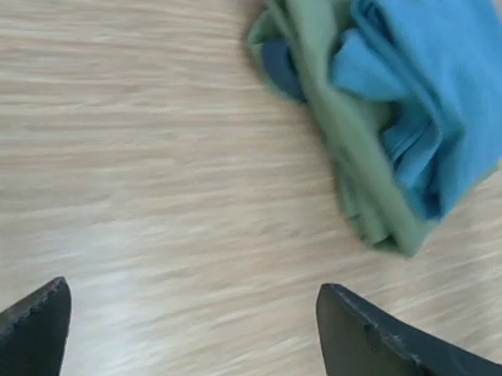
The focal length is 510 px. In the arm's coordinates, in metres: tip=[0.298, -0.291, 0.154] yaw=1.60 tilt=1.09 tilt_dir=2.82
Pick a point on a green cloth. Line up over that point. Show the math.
Green cloth: at (306, 13)
Where the gripper would land: (54, 292)
Offset right in the picture ≈ 0.140 m
Offset up in the picture ≈ 0.177 m
Picture right, in the arm's axes = (cos(yaw), sin(yaw)) = (cos(1.60), sin(1.60)) = (-0.029, 1.000)
Picture up, in the arm's axes = (-sin(yaw), cos(yaw)) = (-1.000, -0.029)
Move = offset right * picture right + offset up * picture up = 0.140 * (-0.029, 1.000) + 0.177 * (-1.000, -0.029) = (-0.181, 0.135) m
New position = tip + move = (0.298, -0.291) + (-0.181, 0.135) = (0.117, -0.156) m
Length of the move = sqrt((-0.181)^2 + 0.135^2) = 0.226 m
Lined up before the move (within 0.02 m)? 0.226 >= 0.02, so no
